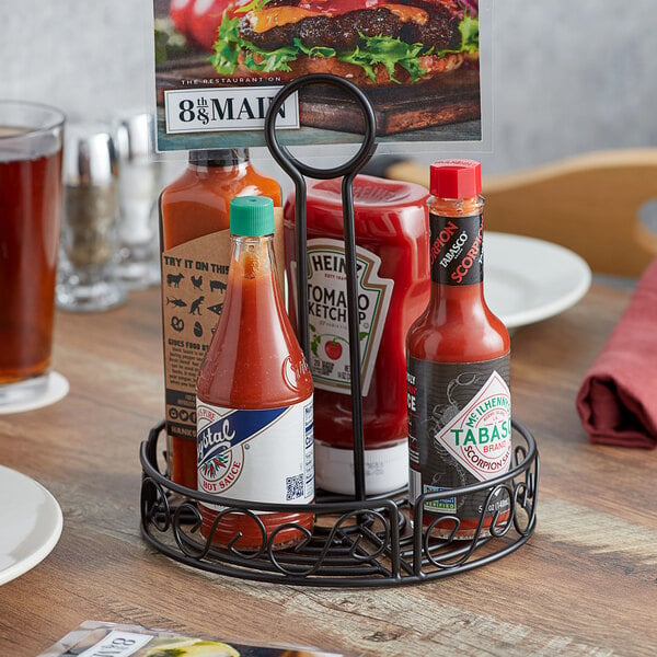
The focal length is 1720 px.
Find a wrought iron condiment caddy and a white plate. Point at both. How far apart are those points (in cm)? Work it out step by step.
Wrought iron condiment caddy: pixel (359, 517), depth ≈ 75.9 cm
White plate: pixel (531, 278), depth ≈ 110.8 cm
Gap in the image plane ≈ 16.5 cm
Depth gap = 110.8 - 75.9 = 34.9 cm
Straight-line distance = sqrt(gap in the image plane^2 + depth gap^2) = sqrt(16.5^2 + 34.9^2) = 38.6 cm
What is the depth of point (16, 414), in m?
0.940
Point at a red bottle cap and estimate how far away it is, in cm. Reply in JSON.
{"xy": [456, 179], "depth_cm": 69.8}
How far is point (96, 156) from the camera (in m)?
1.105
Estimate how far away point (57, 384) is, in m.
0.985
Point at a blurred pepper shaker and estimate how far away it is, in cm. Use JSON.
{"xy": [89, 221], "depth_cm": 112.5}
